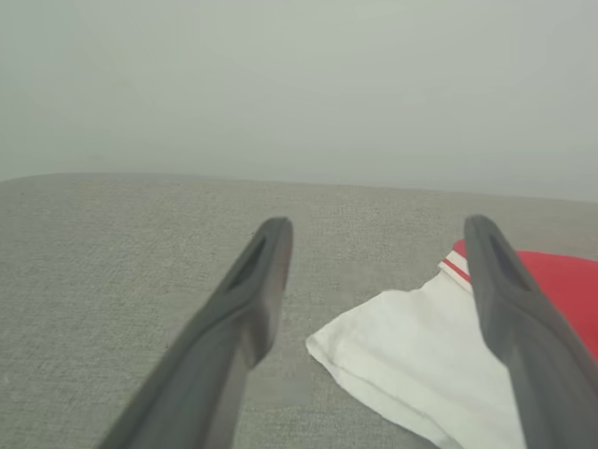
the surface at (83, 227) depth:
0.393 m
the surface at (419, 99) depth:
0.555 m
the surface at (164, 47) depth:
0.574 m
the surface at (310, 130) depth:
0.602 m
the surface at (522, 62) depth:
0.509 m
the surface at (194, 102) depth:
0.606 m
